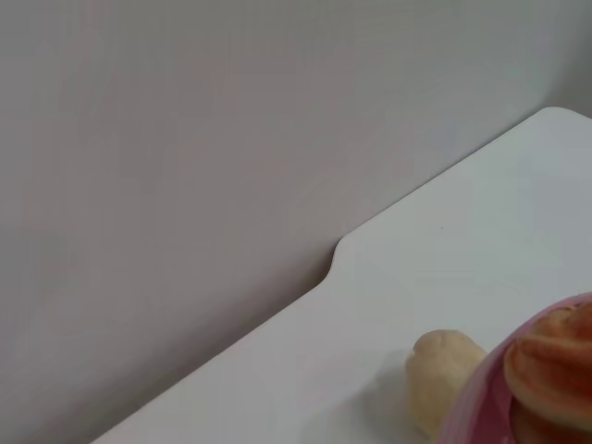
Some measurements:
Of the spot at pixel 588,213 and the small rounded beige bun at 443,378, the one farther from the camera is the spot at pixel 588,213.
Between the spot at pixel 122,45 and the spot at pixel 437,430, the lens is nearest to the spot at pixel 122,45.
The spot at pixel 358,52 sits 0.349m from the camera.
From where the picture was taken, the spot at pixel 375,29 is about 0.349m away.
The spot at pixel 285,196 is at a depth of 0.377m.
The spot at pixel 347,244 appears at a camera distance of 0.465m.
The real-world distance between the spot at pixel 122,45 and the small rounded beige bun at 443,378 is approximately 0.236m.
